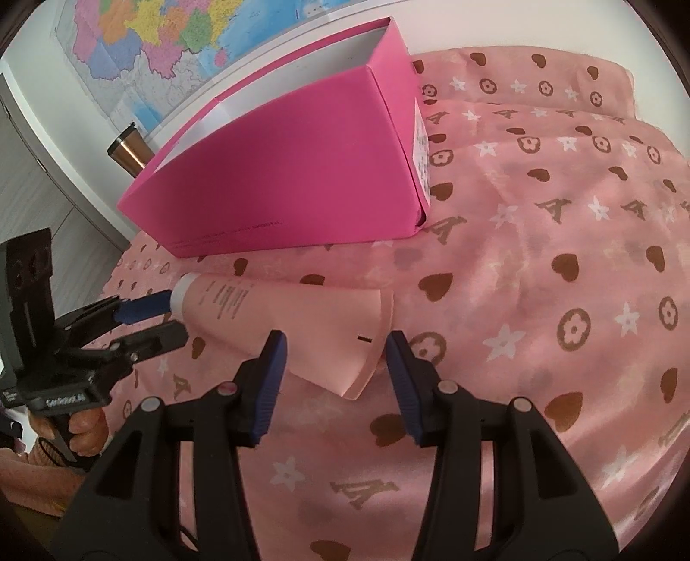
How distant is pixel (389, 315) from pixel (335, 141) in centimetres? Answer: Roughly 8.7 centimeters.
Say the depth of pixel (335, 141). [centimetres] Answer: Roughly 11.1 centimeters.
Pixel (133, 204) is less than 36 centimeters from camera, true? Answer yes or no. Answer: Yes.
Report the depth value at pixel (513, 343). [centimetres] Answer: Roughly 9.7 centimeters.
Give the 3D distance separating pixel (133, 204) and pixel (513, 343). [centimetres] Answer: Roughly 31.2 centimeters.
Guess how far pixel (325, 170) is from the lens. [centimetres] Answer: Roughly 12.9 centimeters.
